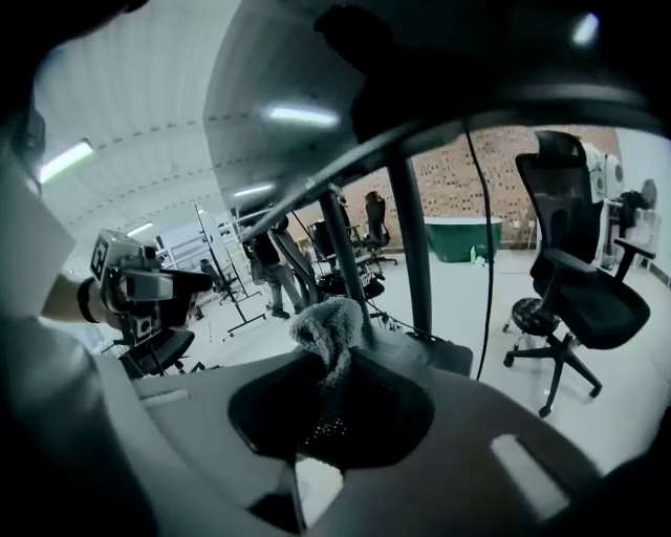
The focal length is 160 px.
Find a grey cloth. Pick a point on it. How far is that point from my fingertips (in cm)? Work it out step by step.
Where the fingertips would meet: at (326, 345), depth ≈ 10.7 cm
Grey cloth: at (327, 328), depth ≈ 9.8 cm
Ahead = object depth − fingertip depth = 9.8 − 10.7 = -0.9 cm
Right of the fingertips ≈ 0.1 cm
Down from the fingertips ≈ -1.6 cm
Distance = √(ahead² + right² + down²) = √((-0.9)² + 0.1² + (-1.6)²) = 1.8 cm
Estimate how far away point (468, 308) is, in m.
1.149
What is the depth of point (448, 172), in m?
1.944
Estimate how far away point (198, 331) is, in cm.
227.2
